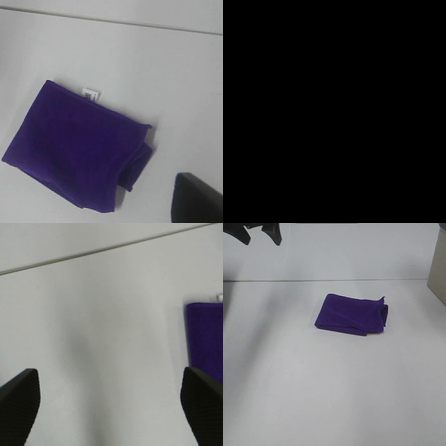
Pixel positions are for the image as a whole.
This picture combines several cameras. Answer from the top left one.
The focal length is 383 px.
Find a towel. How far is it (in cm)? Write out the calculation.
Pixel: (75, 147)
Endpoints: (25, 116), (137, 179)
Apparent span = sqrt((137 - 25)**2 + (179 - 116)**2) = 129 px
Actual span ~ 16.2 cm
Distance from the camera = focal length * actual span / apparent span = 383 * 16.2 / 129 = 48.1 cm
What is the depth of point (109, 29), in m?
0.508
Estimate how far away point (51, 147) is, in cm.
47.3
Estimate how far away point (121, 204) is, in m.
0.454
